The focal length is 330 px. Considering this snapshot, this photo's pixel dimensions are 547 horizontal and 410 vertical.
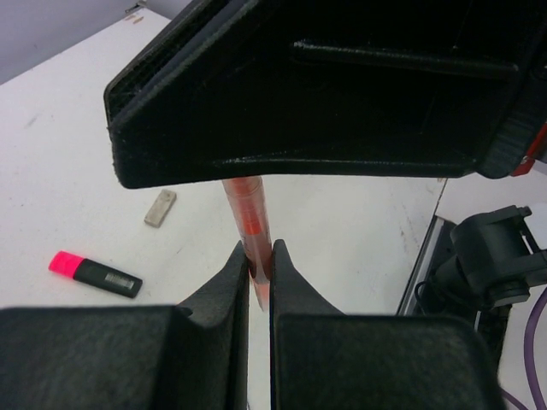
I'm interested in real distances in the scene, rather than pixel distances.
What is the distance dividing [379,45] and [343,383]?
0.197ft

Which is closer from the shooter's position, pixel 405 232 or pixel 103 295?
pixel 103 295

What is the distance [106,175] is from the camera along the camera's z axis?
1.539 ft

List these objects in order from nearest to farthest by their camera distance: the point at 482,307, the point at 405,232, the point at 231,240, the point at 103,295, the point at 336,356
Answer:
the point at 336,356 < the point at 482,307 < the point at 103,295 < the point at 231,240 < the point at 405,232

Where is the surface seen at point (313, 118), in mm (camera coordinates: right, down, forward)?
(7, -18, 67)

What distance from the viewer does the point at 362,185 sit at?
1.694 feet

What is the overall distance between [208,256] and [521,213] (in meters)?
0.343

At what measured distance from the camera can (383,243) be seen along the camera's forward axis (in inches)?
18.32

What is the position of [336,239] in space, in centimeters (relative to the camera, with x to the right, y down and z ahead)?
(7.9, 4.4, 46.0)

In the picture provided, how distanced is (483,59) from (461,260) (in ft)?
1.077

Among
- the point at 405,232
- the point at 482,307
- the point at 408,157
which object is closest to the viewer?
the point at 408,157

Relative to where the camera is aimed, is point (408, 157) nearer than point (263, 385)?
Yes

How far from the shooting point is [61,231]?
418mm

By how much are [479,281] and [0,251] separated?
535mm

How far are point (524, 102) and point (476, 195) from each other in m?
0.532

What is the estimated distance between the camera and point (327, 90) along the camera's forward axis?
0.212 ft

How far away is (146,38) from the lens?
64.8cm

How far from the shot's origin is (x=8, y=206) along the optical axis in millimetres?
427

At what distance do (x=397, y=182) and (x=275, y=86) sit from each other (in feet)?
1.659

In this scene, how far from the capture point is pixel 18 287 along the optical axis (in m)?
0.376

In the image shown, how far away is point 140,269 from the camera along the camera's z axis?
40.5 cm

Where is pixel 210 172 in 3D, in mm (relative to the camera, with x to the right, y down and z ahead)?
(-13, -7, 64)

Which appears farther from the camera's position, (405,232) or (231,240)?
(405,232)
